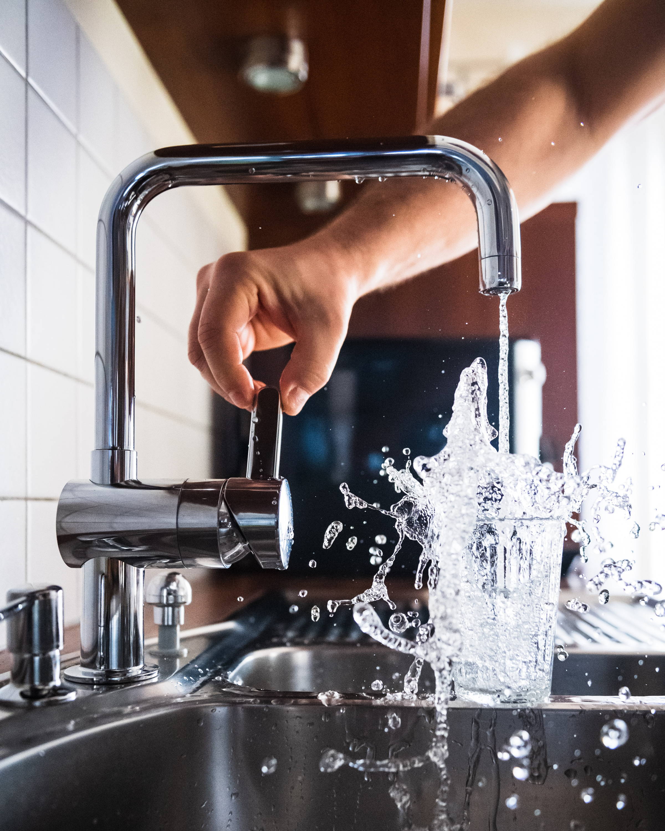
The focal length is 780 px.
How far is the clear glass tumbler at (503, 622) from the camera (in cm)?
56.0
